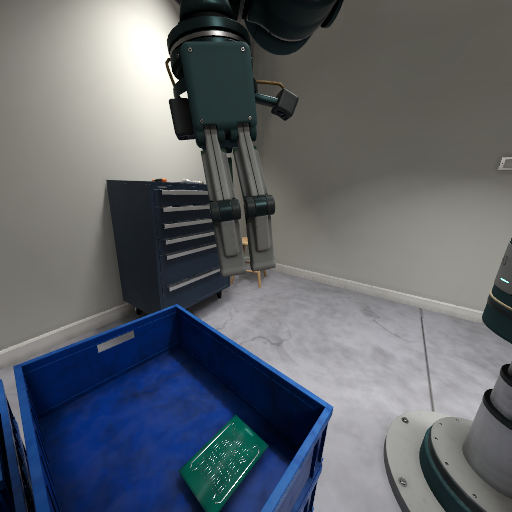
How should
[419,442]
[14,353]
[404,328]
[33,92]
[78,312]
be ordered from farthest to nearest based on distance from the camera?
[404,328] > [78,312] > [14,353] > [33,92] > [419,442]

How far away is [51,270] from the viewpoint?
126.7cm

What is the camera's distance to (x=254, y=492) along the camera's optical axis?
0.454 metres

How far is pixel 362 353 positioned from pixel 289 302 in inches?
28.51

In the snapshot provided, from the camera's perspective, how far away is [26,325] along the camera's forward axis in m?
1.221

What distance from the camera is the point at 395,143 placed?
72.49 inches

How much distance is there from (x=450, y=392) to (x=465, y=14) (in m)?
2.370

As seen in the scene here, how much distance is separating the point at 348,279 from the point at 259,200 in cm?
230.4

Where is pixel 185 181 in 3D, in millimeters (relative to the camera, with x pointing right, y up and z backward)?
(-513, 542, -1626)

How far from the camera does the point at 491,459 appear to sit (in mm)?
639

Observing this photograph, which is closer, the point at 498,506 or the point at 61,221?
the point at 498,506

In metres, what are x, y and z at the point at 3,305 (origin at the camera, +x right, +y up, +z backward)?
(-1.280, -0.251, -1.132)

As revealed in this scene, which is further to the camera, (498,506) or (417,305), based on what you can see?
(417,305)

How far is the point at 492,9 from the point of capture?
4.675ft

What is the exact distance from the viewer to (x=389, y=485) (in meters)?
0.767

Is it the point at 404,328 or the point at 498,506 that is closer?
the point at 498,506

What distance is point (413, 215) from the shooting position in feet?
6.173

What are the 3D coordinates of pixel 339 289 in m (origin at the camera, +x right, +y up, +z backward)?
(0.860, -0.345, -2.299)

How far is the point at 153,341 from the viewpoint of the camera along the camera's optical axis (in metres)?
0.775

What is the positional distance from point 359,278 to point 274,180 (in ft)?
4.520

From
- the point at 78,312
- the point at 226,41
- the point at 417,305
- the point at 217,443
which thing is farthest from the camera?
the point at 417,305

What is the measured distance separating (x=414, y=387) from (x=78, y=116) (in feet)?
7.628

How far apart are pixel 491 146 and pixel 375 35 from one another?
1217 millimetres
